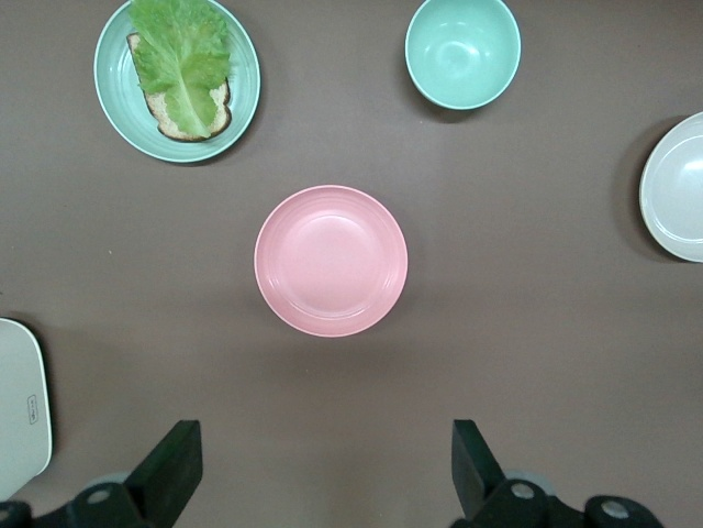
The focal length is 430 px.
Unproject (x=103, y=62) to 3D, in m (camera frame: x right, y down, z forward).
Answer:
(-0.309, -0.254, 0.518)

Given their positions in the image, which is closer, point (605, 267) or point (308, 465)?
point (605, 267)

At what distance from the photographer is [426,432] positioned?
2.033 ft

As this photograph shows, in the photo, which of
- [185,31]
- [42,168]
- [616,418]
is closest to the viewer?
[185,31]

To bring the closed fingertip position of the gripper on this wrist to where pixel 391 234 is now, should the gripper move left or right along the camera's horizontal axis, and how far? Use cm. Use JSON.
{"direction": "right", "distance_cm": 5.8}

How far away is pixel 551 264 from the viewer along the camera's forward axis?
584 millimetres

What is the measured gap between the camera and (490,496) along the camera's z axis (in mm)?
108

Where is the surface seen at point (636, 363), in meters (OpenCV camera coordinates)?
(0.407, 0.137, 0.609)

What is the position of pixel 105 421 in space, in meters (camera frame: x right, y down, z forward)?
(-0.359, 0.220, 0.608)

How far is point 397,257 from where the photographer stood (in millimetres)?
559

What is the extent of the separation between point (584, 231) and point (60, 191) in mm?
704

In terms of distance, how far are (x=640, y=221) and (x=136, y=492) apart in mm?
658

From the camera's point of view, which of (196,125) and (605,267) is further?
(605,267)

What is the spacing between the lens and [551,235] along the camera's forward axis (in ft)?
1.90

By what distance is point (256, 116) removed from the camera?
0.55 m

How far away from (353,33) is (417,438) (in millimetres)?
559

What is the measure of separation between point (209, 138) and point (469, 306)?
0.41 meters

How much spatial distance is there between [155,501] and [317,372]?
0.49 metres

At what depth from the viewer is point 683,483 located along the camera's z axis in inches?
25.15

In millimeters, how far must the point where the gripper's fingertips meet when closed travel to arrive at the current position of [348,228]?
421

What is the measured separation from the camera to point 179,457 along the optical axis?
0.433 feet

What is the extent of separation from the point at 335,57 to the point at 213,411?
1.675 ft

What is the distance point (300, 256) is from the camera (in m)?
0.57

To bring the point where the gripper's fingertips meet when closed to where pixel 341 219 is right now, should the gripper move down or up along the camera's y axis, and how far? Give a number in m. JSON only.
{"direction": "up", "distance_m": 0.128}

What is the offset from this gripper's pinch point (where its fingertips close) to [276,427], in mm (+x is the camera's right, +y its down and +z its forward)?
(-104, 167, 451)

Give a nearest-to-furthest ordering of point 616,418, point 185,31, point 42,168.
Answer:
1. point 185,31
2. point 42,168
3. point 616,418
